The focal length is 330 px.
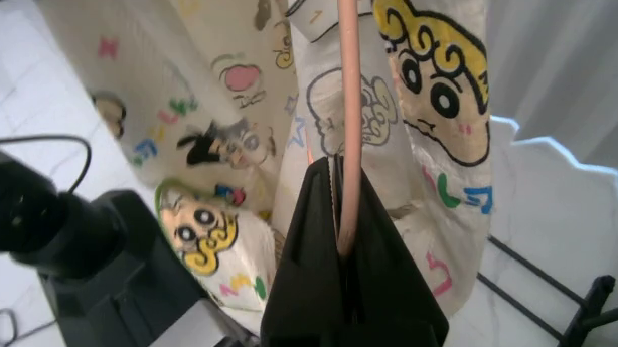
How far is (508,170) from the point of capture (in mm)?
1262

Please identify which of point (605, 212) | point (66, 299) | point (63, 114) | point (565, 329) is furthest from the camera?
point (63, 114)

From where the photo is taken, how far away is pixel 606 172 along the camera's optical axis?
1196 mm

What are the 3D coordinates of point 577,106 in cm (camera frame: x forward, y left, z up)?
(113.3, -94.1, 23.6)

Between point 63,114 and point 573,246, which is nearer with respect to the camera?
point 573,246

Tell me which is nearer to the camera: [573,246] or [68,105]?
[573,246]

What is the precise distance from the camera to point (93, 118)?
1.56 meters

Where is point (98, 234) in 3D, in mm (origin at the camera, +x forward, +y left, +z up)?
(368, 243, -71)

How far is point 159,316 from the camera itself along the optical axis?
35.0cm

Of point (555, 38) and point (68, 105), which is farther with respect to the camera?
point (68, 105)

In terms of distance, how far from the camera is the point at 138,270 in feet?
1.25

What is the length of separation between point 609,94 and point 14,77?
9.171 ft

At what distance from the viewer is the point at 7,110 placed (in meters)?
1.69

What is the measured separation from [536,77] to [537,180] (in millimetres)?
378

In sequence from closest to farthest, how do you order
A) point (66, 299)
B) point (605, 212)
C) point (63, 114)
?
point (66, 299) < point (605, 212) < point (63, 114)

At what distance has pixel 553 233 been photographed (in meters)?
1.10

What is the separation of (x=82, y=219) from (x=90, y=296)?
93mm

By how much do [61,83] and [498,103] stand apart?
2180 millimetres

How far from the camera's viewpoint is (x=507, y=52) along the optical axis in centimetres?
118.7

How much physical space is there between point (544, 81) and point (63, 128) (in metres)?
2.06

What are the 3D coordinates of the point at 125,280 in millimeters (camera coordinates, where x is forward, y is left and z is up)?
(375, 216, -125)

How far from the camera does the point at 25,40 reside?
1.99 meters

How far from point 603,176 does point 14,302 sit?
2.17 m
